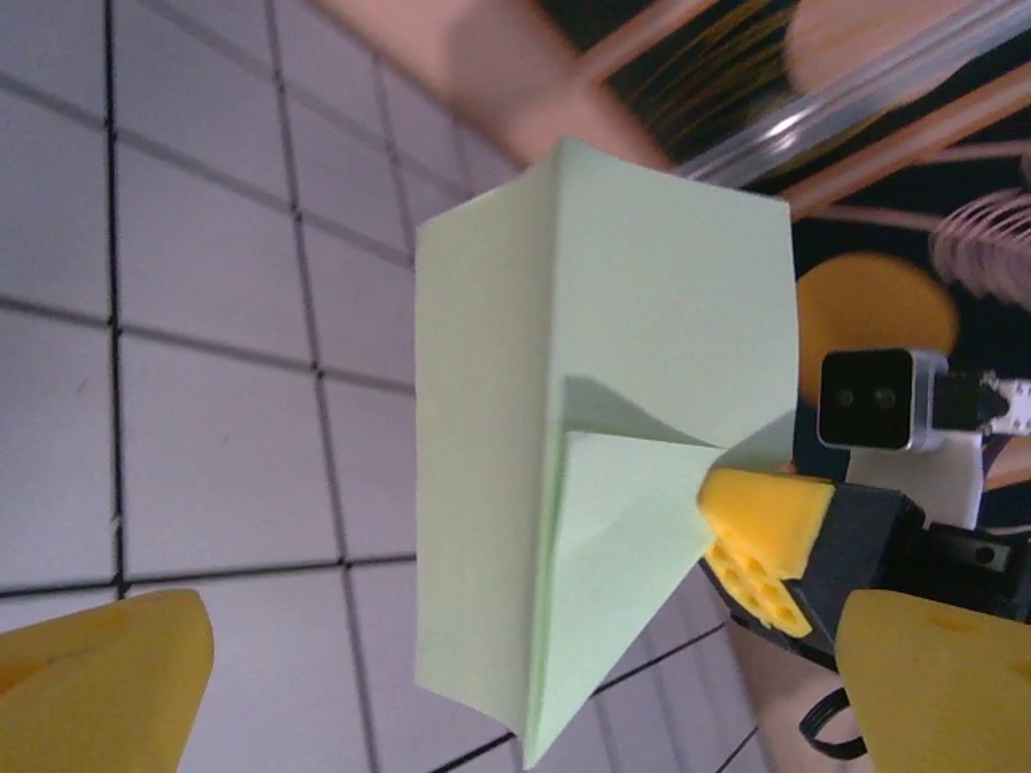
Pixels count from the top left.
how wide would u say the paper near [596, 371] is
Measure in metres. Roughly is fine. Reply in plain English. In reality, the paper near [596, 371] is 0.13 metres wide.
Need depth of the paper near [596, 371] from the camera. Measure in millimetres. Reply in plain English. The z-distance from the camera to the paper near [596, 371] is 199 millimetres.
